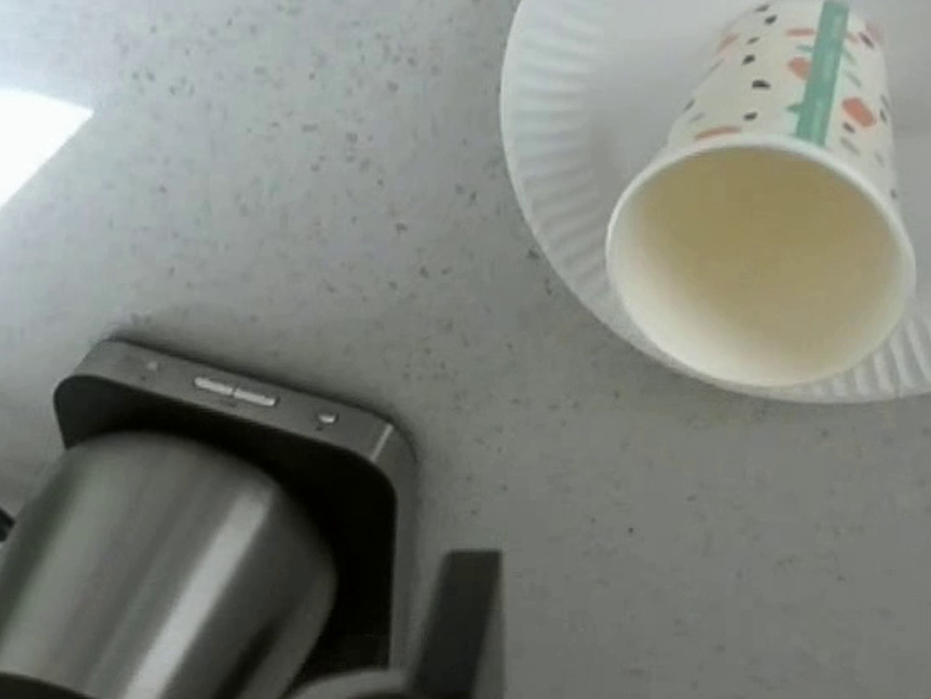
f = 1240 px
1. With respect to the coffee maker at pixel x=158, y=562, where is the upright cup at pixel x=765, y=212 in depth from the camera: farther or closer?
Closer
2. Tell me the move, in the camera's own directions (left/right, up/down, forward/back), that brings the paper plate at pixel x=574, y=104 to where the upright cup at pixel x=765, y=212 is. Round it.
5 centimetres to the right; 6 centimetres down; 10 centimetres back
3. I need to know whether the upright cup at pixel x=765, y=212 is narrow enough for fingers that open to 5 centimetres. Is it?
Nope
